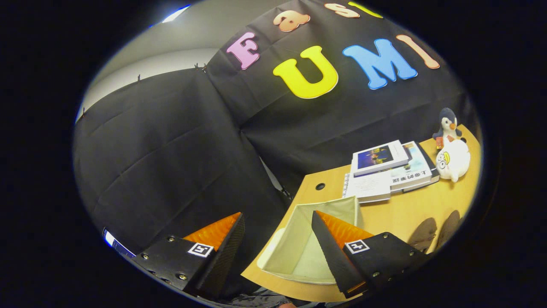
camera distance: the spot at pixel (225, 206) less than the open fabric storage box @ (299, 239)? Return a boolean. false
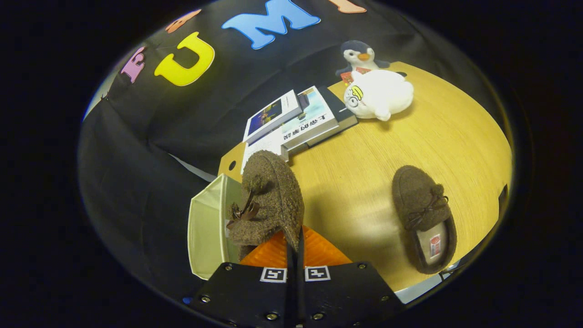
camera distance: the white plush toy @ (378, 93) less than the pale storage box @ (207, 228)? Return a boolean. true
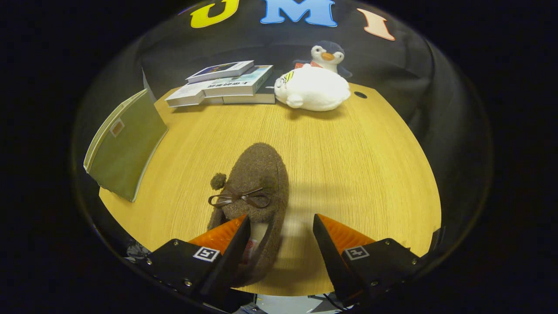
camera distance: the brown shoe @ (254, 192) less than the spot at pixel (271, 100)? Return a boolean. true
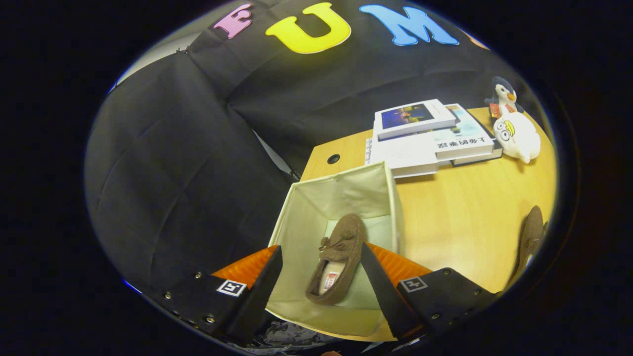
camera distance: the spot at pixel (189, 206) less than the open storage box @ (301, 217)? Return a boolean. false
